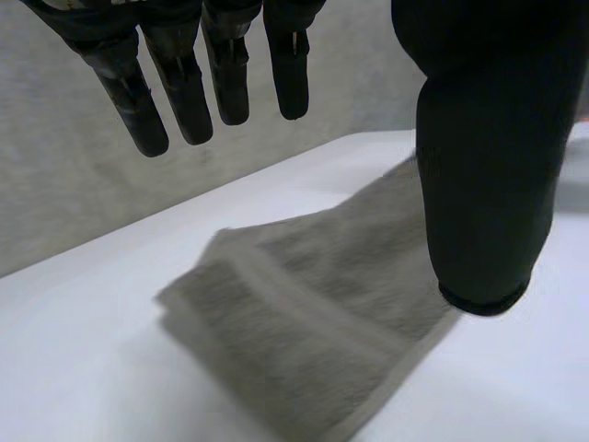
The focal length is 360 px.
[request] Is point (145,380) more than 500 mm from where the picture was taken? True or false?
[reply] false
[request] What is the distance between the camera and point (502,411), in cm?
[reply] ~18.2 cm
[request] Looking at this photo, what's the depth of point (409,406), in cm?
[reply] ~19.5 cm
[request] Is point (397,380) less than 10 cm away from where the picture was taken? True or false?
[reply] false
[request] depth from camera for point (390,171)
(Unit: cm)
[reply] ~57.7 cm
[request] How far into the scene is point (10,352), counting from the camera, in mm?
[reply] ~336 mm
